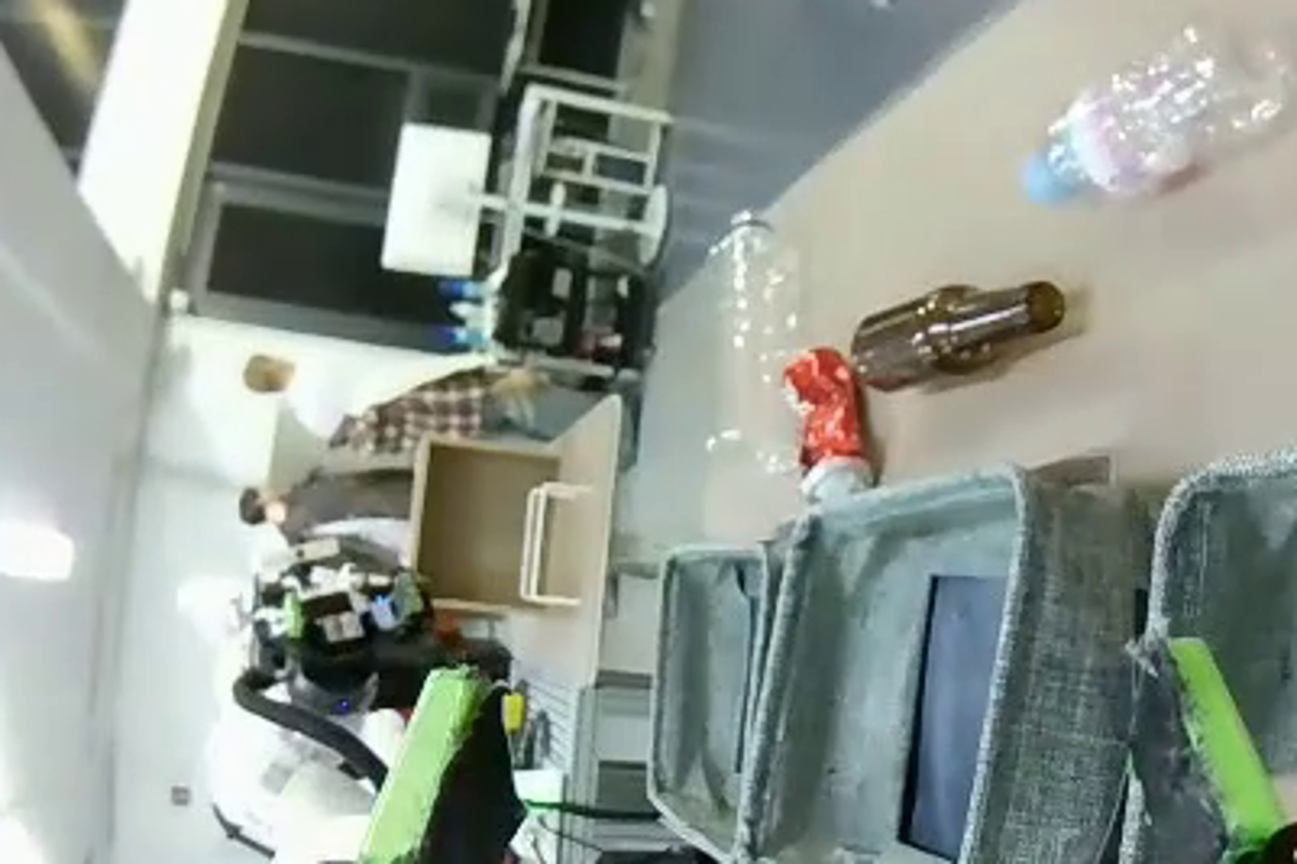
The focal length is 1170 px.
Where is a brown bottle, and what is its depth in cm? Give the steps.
Position in the image: (952, 328)
Edge pixels: (947, 286), (968, 371)
Size in the image = √((968 - 947)² + (371 - 286)²) = 88 px
Real size ≈ 5.2 cm
Distance from the camera = focal length · real size / size in the image = 1170 · 5.2 / 88 = 69.1 cm
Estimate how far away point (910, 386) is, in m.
0.780
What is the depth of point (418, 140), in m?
4.576
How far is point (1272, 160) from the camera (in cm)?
46.7
